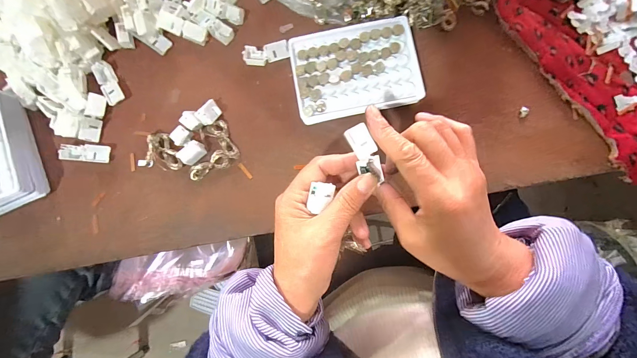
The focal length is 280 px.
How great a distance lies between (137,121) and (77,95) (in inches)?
2.82

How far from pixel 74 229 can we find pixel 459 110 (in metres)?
0.476

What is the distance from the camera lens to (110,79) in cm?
34.9

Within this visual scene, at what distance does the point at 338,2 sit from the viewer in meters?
0.337

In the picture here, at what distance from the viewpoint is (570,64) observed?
1.020 feet

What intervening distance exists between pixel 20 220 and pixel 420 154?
45.6cm

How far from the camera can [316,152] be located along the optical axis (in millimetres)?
328

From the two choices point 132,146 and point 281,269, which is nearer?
point 281,269

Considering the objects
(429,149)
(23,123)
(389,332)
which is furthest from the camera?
(23,123)

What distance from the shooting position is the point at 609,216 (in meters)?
0.557

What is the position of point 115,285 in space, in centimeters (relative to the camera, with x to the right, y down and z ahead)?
(-48.3, 25.3, 67.2)

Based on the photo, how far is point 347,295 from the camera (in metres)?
0.411

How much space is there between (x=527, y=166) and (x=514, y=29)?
155mm

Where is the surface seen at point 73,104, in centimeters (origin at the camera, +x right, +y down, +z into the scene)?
(-28.9, -8.8, 33.5)

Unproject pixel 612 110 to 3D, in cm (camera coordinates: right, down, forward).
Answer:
(31.6, -7.3, 30.5)

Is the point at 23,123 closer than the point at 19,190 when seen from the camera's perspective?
No

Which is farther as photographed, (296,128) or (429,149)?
(296,128)

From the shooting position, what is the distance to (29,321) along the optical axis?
0.527 metres

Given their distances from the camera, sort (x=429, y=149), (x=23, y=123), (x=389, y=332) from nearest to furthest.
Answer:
(x=429, y=149)
(x=389, y=332)
(x=23, y=123)

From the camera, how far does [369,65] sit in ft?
0.991

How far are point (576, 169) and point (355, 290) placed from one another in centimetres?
30.7

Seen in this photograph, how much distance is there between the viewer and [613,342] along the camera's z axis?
0.702ft

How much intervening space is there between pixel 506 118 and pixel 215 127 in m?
0.331
